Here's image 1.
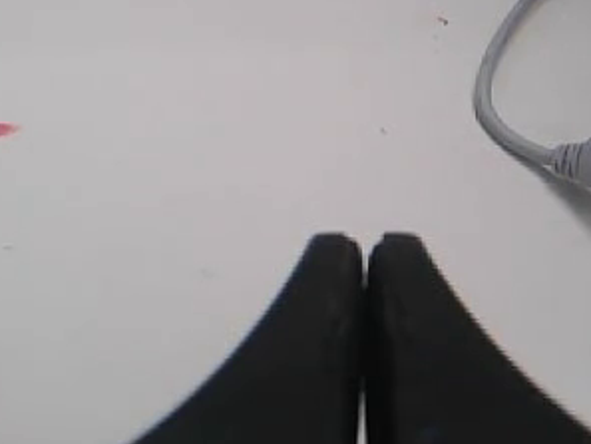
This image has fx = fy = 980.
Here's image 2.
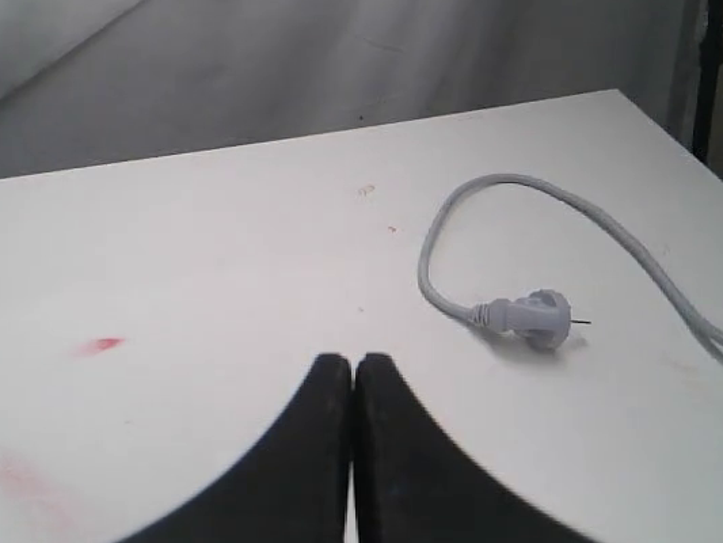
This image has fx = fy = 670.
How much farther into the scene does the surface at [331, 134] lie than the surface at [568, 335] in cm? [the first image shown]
8.8

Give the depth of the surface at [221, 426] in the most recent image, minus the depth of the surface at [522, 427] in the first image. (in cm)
31.0

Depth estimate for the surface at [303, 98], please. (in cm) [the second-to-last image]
45.6

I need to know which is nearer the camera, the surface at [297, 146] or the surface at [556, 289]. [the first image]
surface at [556, 289]

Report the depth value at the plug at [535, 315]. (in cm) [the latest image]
38.4

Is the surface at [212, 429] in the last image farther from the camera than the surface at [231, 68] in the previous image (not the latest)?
No.

